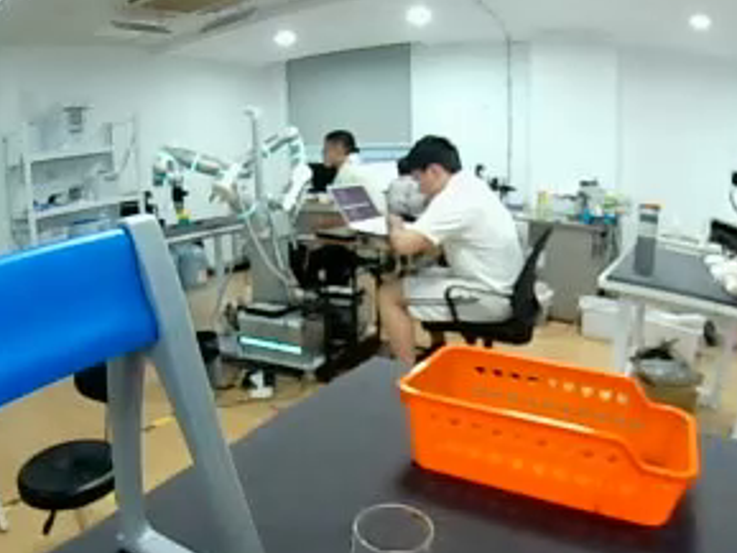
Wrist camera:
**Question:** For my depth test, please say which of the point at (631,197) and the point at (539,202) is the farther object.
1: the point at (539,202) 2: the point at (631,197)
**Answer:** 2

**Question:** camera to the point at (184,355) distance pls
1: 0.54 m 2: 0.29 m 3: 0.16 m
**Answer:** 2

**Question:** Between the point at (136,34) and the point at (631,197), what's the distance?
1: 9.04 m 2: 17.08 m 3: 4.79 m 4: 2.53 m
**Answer:** 3

